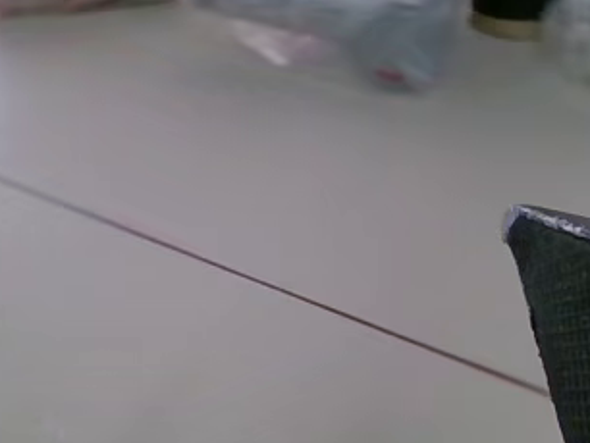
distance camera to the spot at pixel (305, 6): 44.5 cm
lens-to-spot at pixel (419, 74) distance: 43.7 cm
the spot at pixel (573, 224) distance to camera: 9.3 cm
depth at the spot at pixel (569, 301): 9.3 cm
